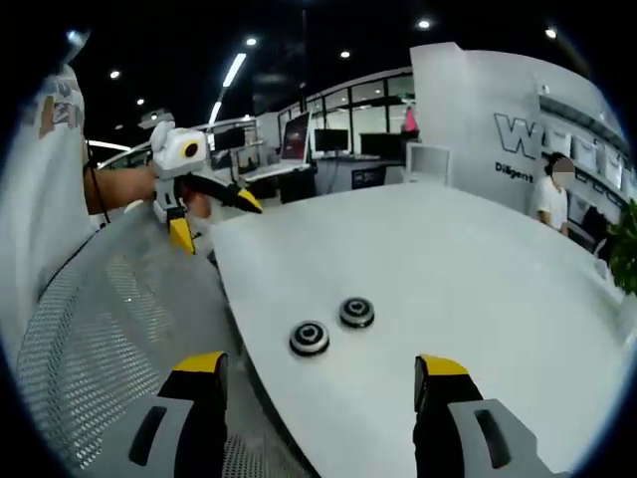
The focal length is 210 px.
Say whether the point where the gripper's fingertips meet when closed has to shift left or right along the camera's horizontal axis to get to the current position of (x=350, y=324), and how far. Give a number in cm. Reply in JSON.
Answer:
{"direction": "right", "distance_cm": 3.2}

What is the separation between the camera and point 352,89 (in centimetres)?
285.8

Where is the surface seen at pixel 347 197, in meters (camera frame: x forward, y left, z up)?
(0.764, -0.100, 0.203)

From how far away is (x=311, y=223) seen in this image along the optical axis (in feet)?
1.77

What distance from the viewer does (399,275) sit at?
13.32 inches

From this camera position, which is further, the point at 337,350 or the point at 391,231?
the point at 391,231

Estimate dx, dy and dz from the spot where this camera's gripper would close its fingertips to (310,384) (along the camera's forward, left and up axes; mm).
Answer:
(56, 15, -72)

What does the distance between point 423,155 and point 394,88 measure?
1.81 meters

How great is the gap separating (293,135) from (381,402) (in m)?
0.97

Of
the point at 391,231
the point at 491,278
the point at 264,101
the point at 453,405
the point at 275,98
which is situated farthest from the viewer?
the point at 264,101

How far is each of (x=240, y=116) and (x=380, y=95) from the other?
2.47m

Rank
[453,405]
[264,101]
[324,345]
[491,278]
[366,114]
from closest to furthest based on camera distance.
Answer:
[453,405] < [324,345] < [491,278] < [264,101] < [366,114]

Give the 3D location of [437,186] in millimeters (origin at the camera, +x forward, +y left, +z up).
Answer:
(1043, -672, 378)

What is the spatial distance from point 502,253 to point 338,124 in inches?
150.09

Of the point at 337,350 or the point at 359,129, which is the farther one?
the point at 359,129

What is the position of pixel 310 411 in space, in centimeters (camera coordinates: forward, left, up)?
(15.5, 1.0, -14.9)

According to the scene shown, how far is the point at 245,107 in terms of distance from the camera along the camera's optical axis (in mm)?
2945

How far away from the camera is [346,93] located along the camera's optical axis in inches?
116.63

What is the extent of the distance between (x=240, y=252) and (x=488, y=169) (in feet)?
7.15

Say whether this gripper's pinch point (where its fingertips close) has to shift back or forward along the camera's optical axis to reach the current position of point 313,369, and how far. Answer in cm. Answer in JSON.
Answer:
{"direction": "forward", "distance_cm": 7.2}

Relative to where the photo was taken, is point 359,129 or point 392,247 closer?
point 392,247

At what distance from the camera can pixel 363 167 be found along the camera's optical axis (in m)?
2.05

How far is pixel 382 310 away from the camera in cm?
27.1

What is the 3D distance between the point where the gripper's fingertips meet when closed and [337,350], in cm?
10.7

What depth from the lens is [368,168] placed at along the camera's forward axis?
2067 millimetres

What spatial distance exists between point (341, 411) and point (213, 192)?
0.32 metres

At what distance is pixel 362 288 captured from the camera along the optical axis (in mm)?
314
